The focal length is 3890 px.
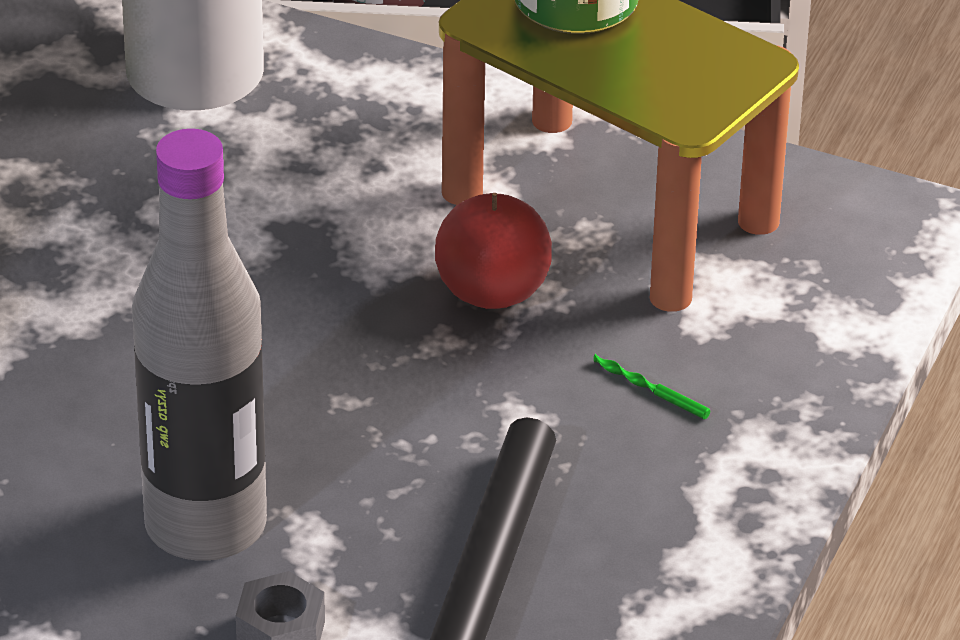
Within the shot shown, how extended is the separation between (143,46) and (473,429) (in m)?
0.325

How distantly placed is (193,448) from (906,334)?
0.404 meters

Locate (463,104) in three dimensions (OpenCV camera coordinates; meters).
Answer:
(-0.009, -0.113, 2.047)

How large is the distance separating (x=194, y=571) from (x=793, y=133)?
1.548 m

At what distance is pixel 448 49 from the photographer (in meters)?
2.028

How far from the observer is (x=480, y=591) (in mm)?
1838

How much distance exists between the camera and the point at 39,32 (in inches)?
86.72

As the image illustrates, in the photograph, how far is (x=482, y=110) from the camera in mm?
2058

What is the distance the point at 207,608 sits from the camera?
6.104 feet

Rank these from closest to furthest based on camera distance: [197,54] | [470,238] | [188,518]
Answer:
[188,518]
[470,238]
[197,54]

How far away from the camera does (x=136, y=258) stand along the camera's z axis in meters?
2.055

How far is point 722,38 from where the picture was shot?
2024 millimetres

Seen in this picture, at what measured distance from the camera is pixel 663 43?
202.0 cm

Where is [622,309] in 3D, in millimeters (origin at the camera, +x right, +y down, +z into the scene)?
(74, -5, 2030)

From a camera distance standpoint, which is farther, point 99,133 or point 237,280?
point 99,133

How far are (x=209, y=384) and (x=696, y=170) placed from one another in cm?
30.5

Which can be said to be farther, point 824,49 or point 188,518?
point 824,49
